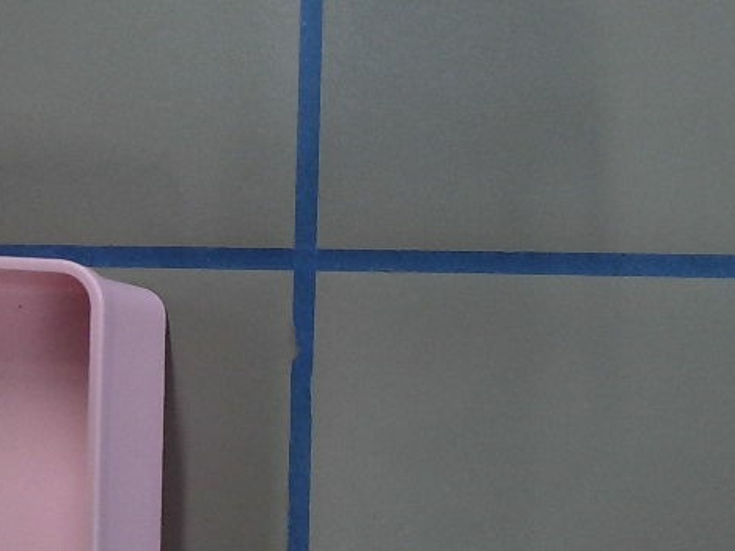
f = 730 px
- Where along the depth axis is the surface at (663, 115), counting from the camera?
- The camera is 33.1 cm from the surface at (663, 115).
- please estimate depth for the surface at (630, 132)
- Maybe 33.1 cm.
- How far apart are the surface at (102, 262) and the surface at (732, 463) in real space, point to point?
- It's about 29.7 cm.
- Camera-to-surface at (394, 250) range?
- 33.1 cm from the camera.
